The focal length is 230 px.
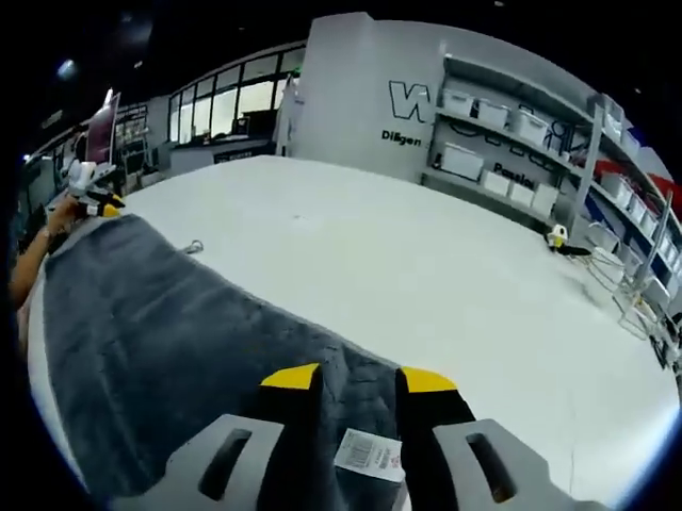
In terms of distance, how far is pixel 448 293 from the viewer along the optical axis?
0.283 metres

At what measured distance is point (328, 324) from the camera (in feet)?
0.700

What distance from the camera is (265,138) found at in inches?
87.07

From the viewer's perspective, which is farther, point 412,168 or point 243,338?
point 412,168

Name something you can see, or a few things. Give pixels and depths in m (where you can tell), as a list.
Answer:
- towel (160,330)
- white barcode label (369,455): 0.108 m

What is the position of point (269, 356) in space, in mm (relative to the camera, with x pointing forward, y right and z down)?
(164, -69, 74)

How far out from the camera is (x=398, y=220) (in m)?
0.465

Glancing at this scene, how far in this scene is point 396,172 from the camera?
2406 millimetres

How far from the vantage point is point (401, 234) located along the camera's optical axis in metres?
0.409

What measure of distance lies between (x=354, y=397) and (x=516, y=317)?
256mm

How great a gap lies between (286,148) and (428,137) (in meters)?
1.640

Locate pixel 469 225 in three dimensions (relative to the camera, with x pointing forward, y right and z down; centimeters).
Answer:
(54.5, 31.1, -10.9)

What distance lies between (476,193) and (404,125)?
3.582 ft

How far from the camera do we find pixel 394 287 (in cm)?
27.7

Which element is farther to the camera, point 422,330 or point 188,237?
point 188,237

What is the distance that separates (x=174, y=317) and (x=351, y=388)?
18.5cm

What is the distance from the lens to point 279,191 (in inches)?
21.15

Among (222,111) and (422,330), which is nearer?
(422,330)
